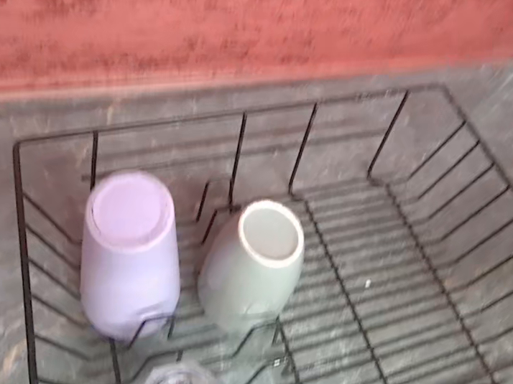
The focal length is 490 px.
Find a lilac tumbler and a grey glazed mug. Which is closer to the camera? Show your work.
Lilac tumbler: at (129, 258), depth ≈ 32.4 cm
Grey glazed mug: at (249, 276), depth ≈ 36.9 cm
Comparison: 32.4 < 36.9
Closer: lilac tumbler
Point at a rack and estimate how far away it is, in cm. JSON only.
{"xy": [440, 300], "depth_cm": 52.0}
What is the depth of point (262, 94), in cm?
64.7
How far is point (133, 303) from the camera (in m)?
0.367
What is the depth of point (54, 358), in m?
0.412
